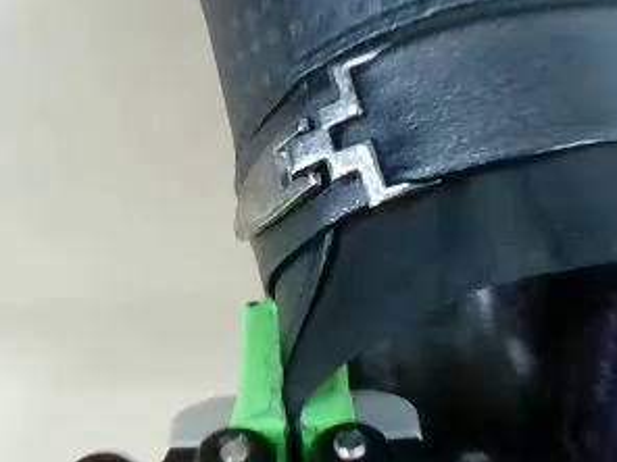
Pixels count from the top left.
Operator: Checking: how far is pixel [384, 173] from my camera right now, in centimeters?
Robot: around 10.8 centimeters
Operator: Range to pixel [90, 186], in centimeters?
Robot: around 22.8 centimeters
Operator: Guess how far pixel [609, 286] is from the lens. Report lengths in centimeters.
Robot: around 11.9 centimeters
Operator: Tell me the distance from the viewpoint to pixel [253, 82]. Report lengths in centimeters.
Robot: around 12.5 centimeters
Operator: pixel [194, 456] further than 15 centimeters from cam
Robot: no
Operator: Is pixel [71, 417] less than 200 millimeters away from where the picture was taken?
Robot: no
